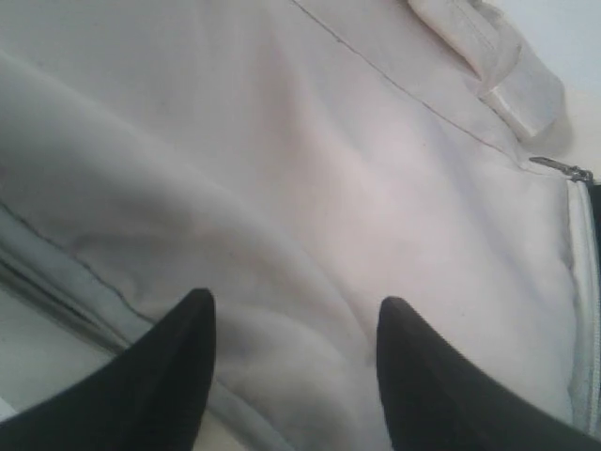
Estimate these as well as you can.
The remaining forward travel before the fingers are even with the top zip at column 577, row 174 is 0.14 m.
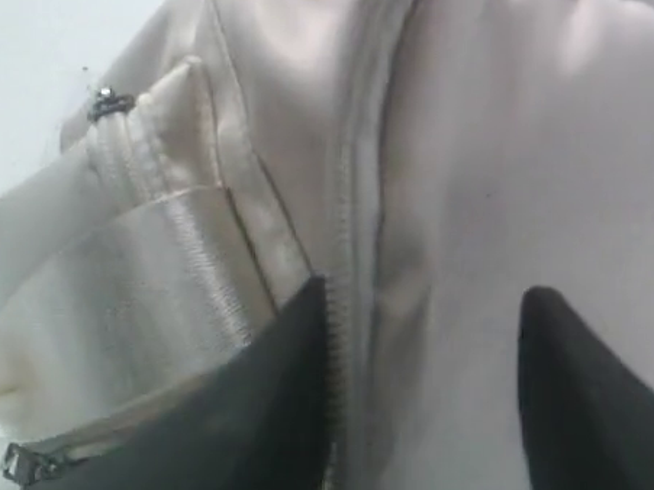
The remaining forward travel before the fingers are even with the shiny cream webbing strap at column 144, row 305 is 0.03 m.
